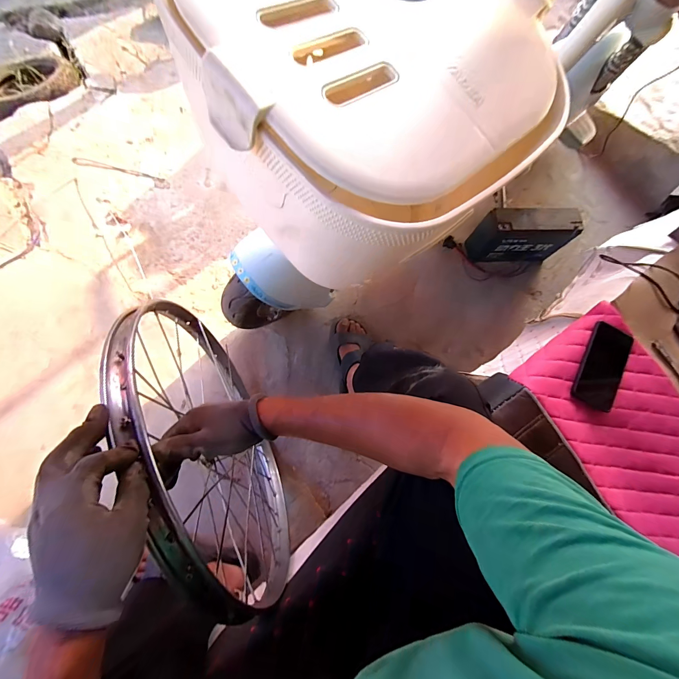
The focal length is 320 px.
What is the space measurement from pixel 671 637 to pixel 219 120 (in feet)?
1.239

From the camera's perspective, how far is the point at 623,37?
0.800m

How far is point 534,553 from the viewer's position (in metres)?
0.200

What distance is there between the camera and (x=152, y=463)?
0.323 m

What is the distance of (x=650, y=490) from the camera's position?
0.580 meters

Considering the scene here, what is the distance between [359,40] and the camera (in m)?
0.259

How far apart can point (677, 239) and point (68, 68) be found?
1.929 m

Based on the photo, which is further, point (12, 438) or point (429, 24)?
point (12, 438)

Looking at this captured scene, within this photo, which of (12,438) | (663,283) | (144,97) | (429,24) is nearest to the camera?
(429,24)

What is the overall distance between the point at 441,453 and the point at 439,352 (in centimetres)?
66.0

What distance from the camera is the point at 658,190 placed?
3.452 ft

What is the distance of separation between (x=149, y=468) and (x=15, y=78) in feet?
5.631

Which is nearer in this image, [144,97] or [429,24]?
[429,24]

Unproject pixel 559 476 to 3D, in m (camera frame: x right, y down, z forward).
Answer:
(0.166, 0.103, 0.243)

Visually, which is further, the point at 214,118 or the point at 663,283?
the point at 663,283

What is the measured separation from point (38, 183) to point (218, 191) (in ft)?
1.789

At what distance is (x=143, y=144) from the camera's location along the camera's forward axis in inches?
42.00

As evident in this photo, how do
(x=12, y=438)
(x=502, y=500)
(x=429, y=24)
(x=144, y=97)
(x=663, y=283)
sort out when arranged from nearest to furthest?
(x=502, y=500) < (x=429, y=24) < (x=663, y=283) < (x=12, y=438) < (x=144, y=97)

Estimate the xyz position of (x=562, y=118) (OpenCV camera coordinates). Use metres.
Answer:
(0.206, -0.203, 0.298)

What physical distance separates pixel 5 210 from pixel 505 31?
131.5 cm

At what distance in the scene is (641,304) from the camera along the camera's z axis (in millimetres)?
640

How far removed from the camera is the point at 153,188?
1.002 metres

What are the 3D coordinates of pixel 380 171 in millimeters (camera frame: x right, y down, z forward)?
(30, -123, 237)
